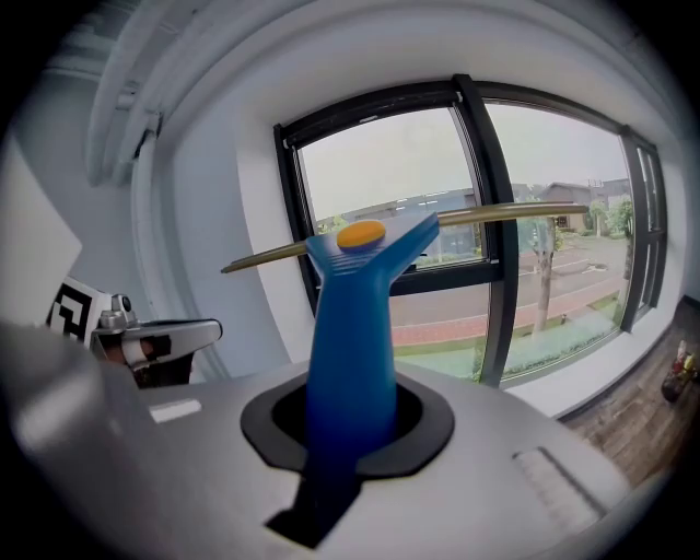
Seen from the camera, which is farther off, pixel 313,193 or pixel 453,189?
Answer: pixel 313,193
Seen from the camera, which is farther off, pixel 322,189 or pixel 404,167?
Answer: pixel 322,189
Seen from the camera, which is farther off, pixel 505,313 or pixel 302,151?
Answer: pixel 302,151
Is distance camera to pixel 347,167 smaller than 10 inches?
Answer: no
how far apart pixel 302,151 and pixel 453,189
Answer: 30 inches
